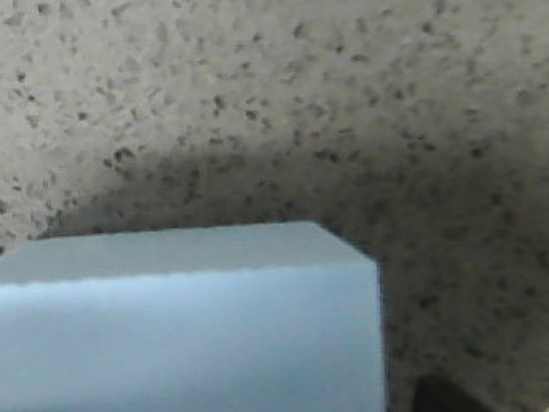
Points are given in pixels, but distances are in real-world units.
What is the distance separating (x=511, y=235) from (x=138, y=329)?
9.6cm

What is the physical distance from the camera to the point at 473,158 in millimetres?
174

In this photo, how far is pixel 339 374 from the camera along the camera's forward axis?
11.2 centimetres

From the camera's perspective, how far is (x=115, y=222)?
165 millimetres

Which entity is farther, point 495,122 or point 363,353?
point 495,122

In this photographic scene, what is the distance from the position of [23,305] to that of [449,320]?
100mm

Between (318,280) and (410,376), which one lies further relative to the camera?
(410,376)

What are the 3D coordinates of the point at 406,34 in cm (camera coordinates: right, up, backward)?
(2.7, 3.6, -17.1)

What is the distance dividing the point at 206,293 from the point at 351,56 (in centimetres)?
7.8

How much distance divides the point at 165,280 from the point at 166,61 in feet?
0.229

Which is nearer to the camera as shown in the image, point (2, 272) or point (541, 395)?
point (2, 272)

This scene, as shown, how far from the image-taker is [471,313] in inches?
6.90

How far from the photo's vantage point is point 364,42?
0.170 meters

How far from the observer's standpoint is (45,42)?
0.532 feet

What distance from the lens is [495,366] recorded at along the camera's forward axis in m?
0.176

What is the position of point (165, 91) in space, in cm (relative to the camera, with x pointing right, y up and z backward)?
(-2.3, 2.4, -16.5)

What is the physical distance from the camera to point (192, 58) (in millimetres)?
166

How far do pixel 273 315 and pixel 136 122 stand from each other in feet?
0.229

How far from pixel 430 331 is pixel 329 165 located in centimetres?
4.2

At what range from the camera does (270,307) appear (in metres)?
0.111

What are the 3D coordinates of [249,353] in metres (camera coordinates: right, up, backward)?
(-0.003, -0.021, -0.111)
